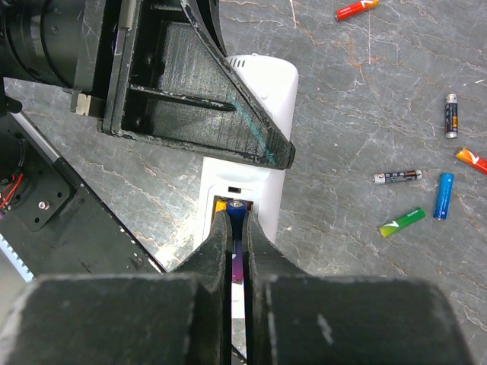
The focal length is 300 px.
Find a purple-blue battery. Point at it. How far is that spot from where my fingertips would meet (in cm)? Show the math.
Where the fingertips would meet: pixel (237, 219), depth ≈ 14.9 cm
Purple-blue battery: pixel (445, 188), depth ≈ 27.0 cm
Ahead = object depth - fingertip depth = 27.0 - 14.9 = 12.1 cm
Right of the fingertips ≈ 18.9 cm
Down from the fingertips ≈ -1.3 cm
Straight-line distance = sqrt(ahead^2 + right^2 + down^2) = sqrt(12.1^2 + 18.9^2 + (-1.3)^2) = 22.5 cm
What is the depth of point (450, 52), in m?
0.292
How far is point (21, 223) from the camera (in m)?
0.351
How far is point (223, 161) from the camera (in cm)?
15.3
